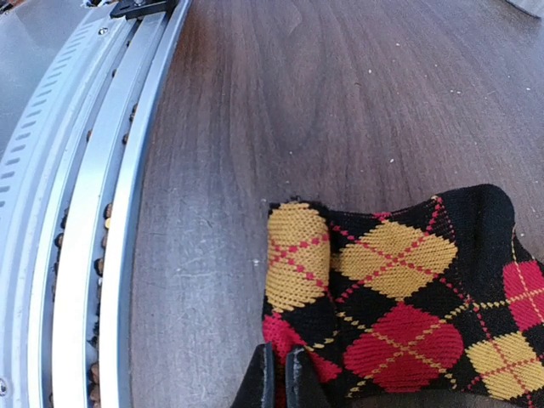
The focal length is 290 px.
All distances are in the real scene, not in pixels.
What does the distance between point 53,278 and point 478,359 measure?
7.77 inches

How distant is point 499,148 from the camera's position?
139 mm

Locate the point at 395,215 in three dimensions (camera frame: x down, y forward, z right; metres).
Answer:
(0.006, 0.118, 0.052)

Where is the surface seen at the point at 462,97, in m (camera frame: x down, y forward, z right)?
(-0.070, 0.157, 0.125)

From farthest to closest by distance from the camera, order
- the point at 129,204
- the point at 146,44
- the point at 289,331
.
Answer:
1. the point at 146,44
2. the point at 129,204
3. the point at 289,331

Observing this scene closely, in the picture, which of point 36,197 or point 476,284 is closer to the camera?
point 476,284

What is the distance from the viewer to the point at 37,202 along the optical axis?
0.13 m

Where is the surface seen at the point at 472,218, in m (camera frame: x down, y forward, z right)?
(0.008, 0.110, 0.088)

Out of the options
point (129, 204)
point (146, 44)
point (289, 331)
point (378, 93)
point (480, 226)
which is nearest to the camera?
point (289, 331)

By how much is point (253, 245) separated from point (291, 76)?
0.11 meters

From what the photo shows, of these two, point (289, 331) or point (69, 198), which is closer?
point (289, 331)

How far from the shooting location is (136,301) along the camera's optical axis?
10.8 centimetres

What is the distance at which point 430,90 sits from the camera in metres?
0.16

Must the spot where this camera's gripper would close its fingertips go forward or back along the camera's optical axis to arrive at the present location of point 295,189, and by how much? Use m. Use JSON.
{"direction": "forward", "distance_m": 0.037}

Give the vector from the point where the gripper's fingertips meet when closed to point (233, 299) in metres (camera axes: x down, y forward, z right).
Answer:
(-0.016, 0.017, -0.019)

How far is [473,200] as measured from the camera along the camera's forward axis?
0.361 feet

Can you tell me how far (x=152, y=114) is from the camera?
154 millimetres

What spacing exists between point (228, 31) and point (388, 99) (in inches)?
5.02

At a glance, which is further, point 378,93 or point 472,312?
point 378,93

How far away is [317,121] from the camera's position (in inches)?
5.77

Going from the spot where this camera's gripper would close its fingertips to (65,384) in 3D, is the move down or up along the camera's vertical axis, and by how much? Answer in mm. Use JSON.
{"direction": "down", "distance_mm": 29}

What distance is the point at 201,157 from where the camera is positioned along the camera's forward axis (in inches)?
5.46

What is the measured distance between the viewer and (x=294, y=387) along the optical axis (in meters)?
0.07

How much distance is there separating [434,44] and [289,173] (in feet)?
0.57

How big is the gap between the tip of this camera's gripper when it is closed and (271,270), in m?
0.03

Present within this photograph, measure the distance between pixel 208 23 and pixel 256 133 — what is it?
13.0 centimetres

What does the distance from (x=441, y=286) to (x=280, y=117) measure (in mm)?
113
